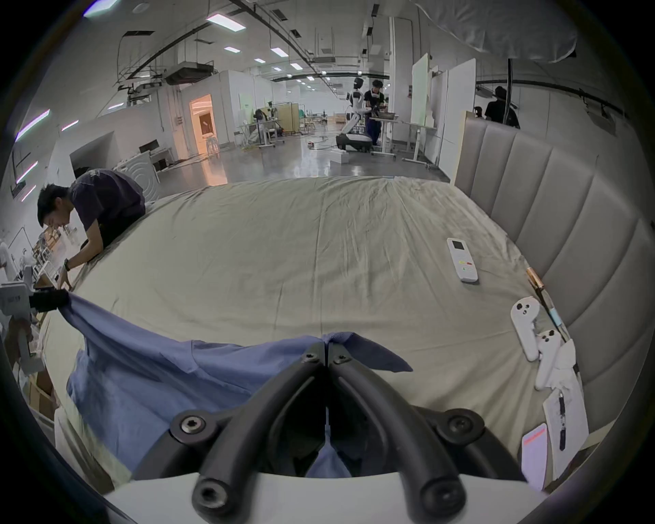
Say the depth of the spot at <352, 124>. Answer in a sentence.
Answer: The z-distance from the camera to the spot at <352, 124> is 311.2 cm.
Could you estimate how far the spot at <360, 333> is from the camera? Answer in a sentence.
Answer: In camera coordinates, the spot at <360, 333> has a depth of 28.0 cm.
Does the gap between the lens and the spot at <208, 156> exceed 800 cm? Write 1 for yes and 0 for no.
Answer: 0
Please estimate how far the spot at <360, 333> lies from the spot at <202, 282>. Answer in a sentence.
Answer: The estimated distance from the spot at <202, 282> to the spot at <360, 333> is 33.3 cm.
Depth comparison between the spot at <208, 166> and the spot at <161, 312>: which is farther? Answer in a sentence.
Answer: Of the two, the spot at <208, 166> and the spot at <161, 312>, the farther is the spot at <208, 166>.
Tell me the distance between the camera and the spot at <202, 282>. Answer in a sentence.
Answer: The range from the camera to the spot at <202, 282> is 35.8 cm.
